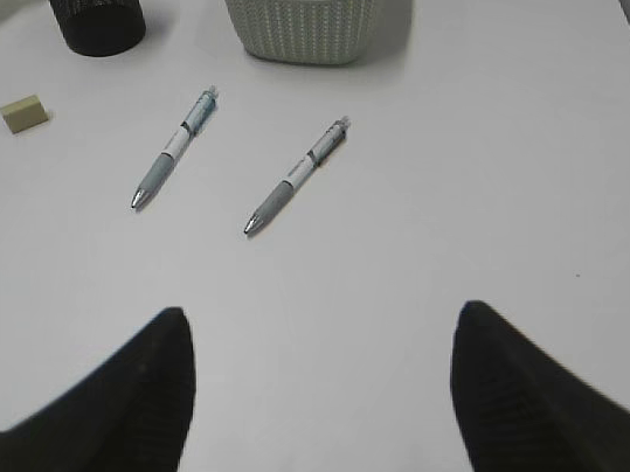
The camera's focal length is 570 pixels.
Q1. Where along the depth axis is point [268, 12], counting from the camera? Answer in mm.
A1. It's 497 millimeters away.

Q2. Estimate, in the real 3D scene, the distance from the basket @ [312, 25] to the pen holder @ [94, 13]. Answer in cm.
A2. The distance is about 20.0 centimeters.

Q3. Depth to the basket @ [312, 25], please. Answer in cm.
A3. 50.0 centimeters from the camera.

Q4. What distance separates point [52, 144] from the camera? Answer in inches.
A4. I'd estimate 19.1 inches.

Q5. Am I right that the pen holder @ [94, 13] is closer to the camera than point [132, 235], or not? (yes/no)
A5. No

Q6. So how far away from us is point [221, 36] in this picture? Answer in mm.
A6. Maybe 574 millimeters.

